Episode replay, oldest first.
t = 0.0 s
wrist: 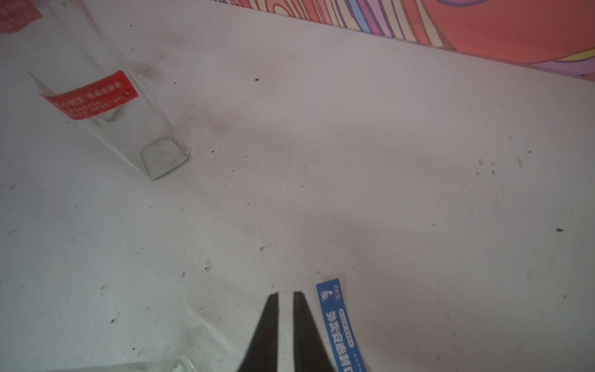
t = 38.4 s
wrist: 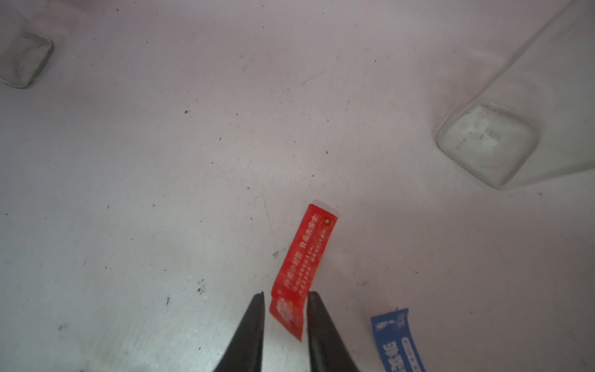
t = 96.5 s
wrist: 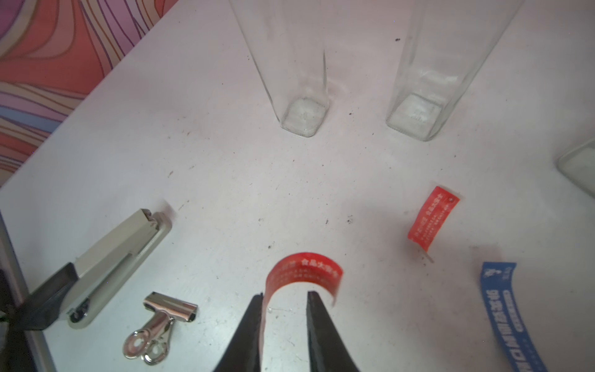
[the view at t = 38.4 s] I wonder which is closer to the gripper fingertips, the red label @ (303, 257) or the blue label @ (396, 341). The red label.
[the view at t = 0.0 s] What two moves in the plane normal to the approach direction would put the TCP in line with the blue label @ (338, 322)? Right by 4.3 cm, then down by 9.0 cm.
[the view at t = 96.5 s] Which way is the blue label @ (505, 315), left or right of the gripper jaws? Right.
